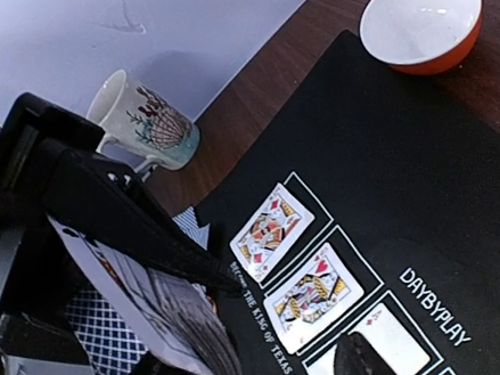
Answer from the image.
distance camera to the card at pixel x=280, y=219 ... 0.37m
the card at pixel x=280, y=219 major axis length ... 0.09m
